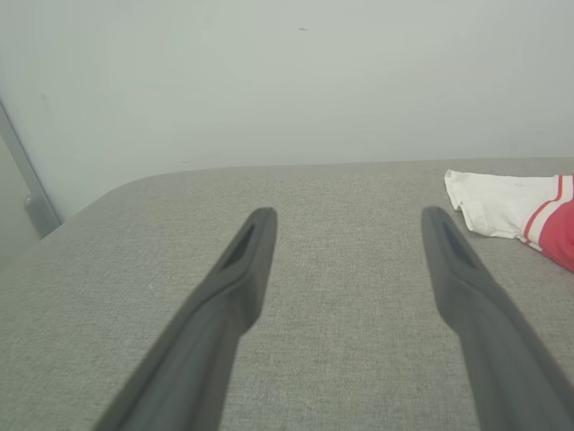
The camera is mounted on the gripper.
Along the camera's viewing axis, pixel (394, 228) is 13.1 inches out.
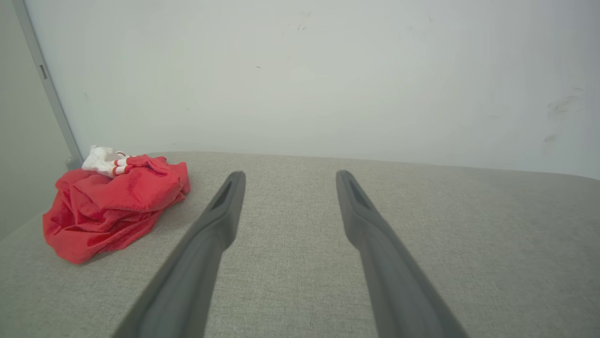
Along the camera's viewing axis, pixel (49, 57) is 23.4 inches out.
